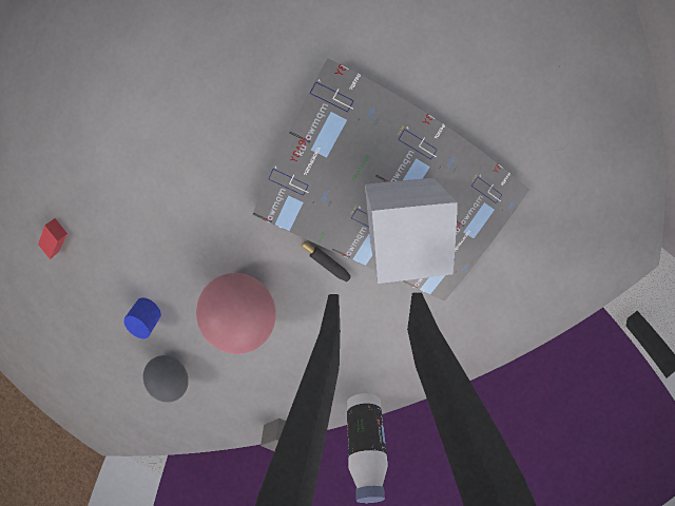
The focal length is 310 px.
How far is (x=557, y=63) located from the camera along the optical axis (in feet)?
0.533

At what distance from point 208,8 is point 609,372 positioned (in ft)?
2.514

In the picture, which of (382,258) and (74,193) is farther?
(74,193)

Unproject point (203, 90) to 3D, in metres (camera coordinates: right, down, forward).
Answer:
(-0.096, -0.115, 0.182)

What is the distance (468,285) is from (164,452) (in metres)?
0.706

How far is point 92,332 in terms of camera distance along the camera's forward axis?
31.1 cm

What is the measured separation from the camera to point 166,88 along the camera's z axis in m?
0.179

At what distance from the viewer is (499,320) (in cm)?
29.1

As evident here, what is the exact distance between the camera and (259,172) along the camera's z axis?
215mm

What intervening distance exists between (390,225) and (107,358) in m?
0.436

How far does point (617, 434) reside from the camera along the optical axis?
29.6 centimetres

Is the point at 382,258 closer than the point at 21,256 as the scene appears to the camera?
Yes

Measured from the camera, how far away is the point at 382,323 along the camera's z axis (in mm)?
288

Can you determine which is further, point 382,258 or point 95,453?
point 95,453

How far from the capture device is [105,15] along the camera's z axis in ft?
0.460

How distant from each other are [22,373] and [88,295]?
0.553m

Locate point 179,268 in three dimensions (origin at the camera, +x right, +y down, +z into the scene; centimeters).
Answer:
(-14.6, 1.4, 25.7)
